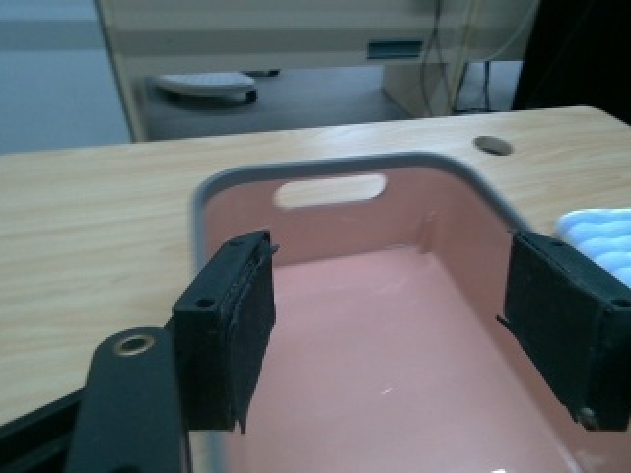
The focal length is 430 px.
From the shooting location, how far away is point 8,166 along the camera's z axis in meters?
0.439

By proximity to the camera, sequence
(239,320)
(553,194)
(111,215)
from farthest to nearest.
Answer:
(553,194) > (111,215) > (239,320)

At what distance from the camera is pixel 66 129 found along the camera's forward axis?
4.285 ft

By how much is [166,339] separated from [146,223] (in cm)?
33.5

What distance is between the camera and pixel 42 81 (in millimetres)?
1208

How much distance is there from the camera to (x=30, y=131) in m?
1.276

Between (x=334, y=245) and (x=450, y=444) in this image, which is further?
(x=334, y=245)

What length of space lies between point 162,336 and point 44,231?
0.359m

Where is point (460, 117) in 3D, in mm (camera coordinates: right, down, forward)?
(200, -164, 575)

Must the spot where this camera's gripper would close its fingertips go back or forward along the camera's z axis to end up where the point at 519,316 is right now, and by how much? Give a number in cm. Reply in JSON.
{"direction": "back", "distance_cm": 2.0}

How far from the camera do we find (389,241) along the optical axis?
354mm

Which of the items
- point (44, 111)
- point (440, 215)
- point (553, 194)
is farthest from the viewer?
point (44, 111)

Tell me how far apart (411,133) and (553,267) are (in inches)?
18.82

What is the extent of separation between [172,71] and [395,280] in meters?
1.236

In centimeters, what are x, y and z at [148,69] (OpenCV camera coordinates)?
(-49.2, -49.5, 130.3)

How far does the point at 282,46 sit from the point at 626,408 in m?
1.464

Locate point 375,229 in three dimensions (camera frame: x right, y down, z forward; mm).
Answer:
(49, -6, 343)

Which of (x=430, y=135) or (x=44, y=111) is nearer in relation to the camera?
(x=430, y=135)

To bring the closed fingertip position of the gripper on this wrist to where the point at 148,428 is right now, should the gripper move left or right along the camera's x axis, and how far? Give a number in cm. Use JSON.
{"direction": "left", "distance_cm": 3.7}

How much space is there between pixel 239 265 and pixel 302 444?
188mm

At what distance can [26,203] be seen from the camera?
395 mm

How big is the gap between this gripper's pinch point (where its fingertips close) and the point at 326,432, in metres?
0.166

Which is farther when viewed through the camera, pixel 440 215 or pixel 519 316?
pixel 440 215

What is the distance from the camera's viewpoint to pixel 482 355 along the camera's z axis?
282mm

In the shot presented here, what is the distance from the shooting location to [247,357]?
0.082m

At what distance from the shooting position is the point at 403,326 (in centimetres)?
30.0

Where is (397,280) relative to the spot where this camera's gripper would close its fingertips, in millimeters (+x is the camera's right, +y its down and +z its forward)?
(47, 27, 220)
